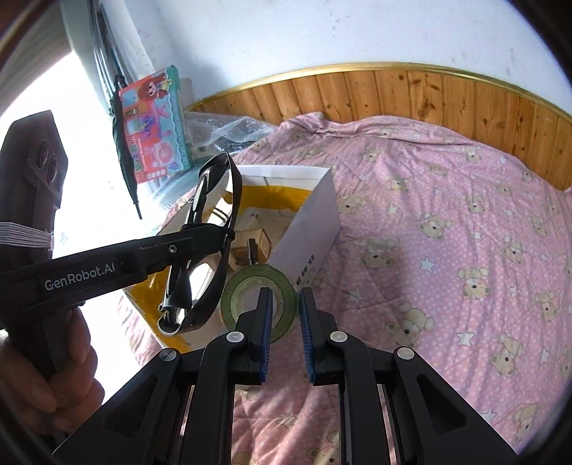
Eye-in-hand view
Need to know the nearer one: the spot at pixel (430, 152) or the spot at pixel (318, 130).
the spot at pixel (430, 152)
Give me the depth of the spot at pixel (410, 142). Answer in centimetres.
around 48.3 centimetres
What distance separates the spot at pixel (255, 48) from the camera, in centimetres?
around 54.1 centimetres
what depth is the spot at pixel (403, 249) at
Answer in centimetres.
around 31.0 centimetres
Is the spot at pixel (100, 302) more distant from the camera than 75 centimetres?
no
